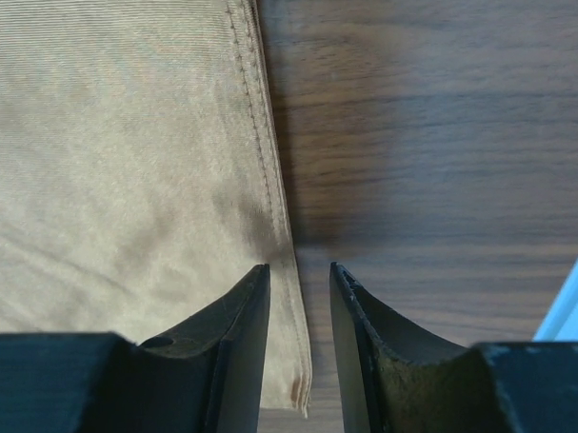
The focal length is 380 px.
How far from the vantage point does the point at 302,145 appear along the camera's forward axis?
12.8cm

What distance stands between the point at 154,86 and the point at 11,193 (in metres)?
0.08

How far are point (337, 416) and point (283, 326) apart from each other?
0.10 m

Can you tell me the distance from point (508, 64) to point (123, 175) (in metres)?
0.13

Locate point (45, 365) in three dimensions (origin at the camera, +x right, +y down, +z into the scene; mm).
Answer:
(-21, 13, 33)

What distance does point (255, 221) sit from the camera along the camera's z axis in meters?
0.15

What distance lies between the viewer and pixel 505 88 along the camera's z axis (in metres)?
0.11

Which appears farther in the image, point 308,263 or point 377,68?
point 308,263

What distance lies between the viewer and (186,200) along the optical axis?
0.14m

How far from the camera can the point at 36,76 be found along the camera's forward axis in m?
0.12

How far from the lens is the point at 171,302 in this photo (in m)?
0.18

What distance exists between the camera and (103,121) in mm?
128

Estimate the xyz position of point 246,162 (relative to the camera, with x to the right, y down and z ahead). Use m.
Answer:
(-0.015, -0.019, 0.133)

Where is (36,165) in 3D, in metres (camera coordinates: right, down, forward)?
(-0.093, -0.019, 0.141)

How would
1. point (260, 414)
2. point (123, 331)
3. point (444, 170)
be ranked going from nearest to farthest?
point (444, 170) < point (123, 331) < point (260, 414)

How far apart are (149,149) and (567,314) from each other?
0.20m

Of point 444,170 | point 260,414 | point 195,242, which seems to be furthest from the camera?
point 260,414

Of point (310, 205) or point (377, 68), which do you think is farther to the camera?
point (310, 205)

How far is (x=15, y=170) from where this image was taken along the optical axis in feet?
0.47

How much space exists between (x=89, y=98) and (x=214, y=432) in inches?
4.30

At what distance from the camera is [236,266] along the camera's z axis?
0.539 ft

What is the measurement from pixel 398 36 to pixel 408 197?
5.6 cm

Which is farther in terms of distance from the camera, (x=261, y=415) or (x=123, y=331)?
(x=261, y=415)
